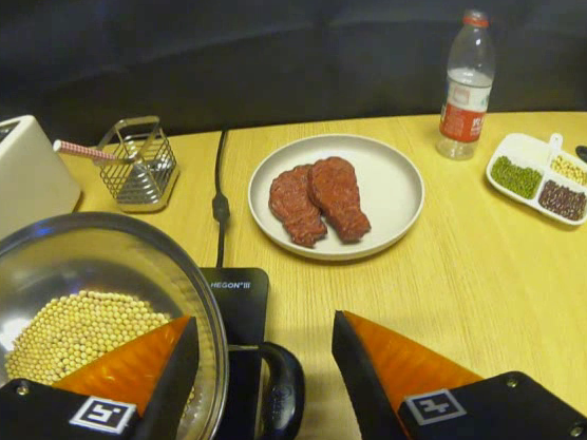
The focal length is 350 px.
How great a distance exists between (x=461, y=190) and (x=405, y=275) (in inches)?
6.48

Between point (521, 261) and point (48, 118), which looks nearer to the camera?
point (521, 261)

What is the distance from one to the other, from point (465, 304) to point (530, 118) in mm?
453

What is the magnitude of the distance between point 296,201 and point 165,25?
34.9 cm

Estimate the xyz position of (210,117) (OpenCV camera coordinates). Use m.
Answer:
(-0.139, -0.196, 0.536)

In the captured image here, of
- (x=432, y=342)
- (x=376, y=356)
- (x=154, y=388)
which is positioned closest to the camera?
(x=154, y=388)

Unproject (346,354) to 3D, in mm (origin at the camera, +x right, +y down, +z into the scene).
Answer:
(23, 63, 128)

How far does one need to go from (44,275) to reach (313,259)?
0.888 ft

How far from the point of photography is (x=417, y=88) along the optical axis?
506 millimetres

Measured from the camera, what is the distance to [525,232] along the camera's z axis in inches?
13.50

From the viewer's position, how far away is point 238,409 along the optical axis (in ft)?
0.649

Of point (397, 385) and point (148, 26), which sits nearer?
point (397, 385)

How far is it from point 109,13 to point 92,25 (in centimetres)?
3.6

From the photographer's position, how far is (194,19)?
1.288 ft

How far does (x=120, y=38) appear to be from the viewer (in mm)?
389

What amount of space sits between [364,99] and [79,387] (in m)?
0.566

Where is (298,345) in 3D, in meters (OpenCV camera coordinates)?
(0.007, 0.134, 0.298)

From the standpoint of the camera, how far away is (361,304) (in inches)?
12.71

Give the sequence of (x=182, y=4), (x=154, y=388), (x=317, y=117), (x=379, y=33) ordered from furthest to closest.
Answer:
(x=317, y=117)
(x=379, y=33)
(x=182, y=4)
(x=154, y=388)

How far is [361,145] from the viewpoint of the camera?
458mm

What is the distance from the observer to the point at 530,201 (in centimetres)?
35.2

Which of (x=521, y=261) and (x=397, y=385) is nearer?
(x=397, y=385)

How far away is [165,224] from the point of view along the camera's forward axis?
41.1 centimetres
